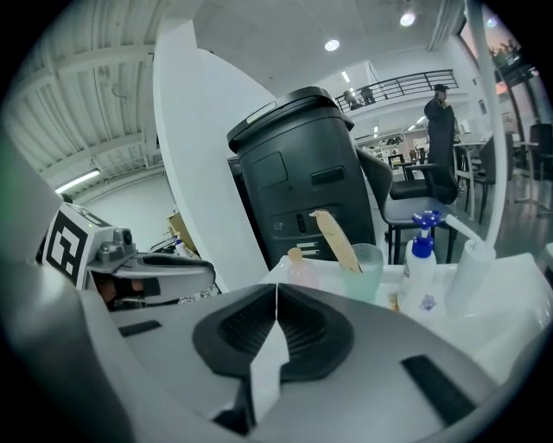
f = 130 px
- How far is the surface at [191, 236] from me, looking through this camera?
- 52.0 centimetres
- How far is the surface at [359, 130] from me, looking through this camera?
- 399.7 centimetres
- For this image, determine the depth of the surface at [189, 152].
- 41.5 centimetres
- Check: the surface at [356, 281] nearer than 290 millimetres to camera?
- Yep
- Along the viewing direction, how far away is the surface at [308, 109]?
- 38.6 centimetres
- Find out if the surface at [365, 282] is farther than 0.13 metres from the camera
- Yep
